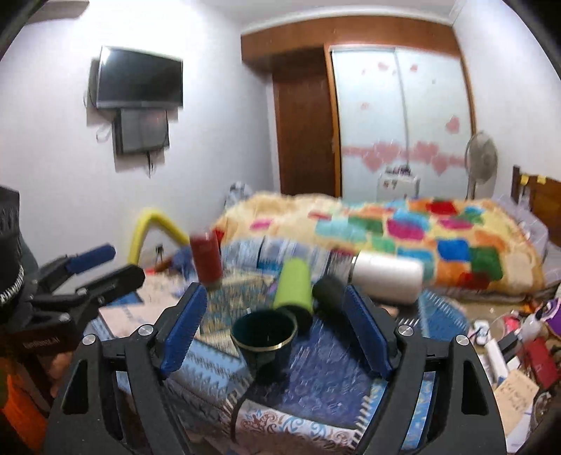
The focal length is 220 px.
Which has the larger depth value, the spot at (232,106) or the spot at (423,329)?
The spot at (232,106).

please estimate depth for the spot at (356,112)
Round it.
1.8 metres.

i need the depth for the spot at (229,193)
Round it.
2.0 metres.

Please report the distance between the lens and the spot at (342,125). Round it.
1.9 metres.

From where this photo was taken, how far away is the spot at (221,197)? Round it.
2.0 metres.

Can you estimate how far the spot at (423,329) is from the spot at (229,193)? Round it.
2.0 metres.

Not the pixel distance, the real one: how far is the spot at (172,335) from the spot at (221,197)? Round it.
2.0 metres.

How far is the spot at (342,125) from the spot at (356,112)? Round it.
0.2 metres.

